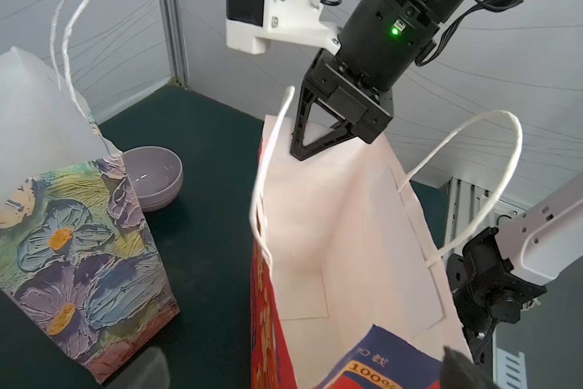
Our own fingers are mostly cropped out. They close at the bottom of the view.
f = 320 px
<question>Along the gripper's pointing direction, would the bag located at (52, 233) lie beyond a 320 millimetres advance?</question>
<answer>No.</answer>
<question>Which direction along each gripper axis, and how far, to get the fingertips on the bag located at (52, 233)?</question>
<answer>190 millimetres to the left, 48 millimetres down and 138 millimetres forward.</answer>
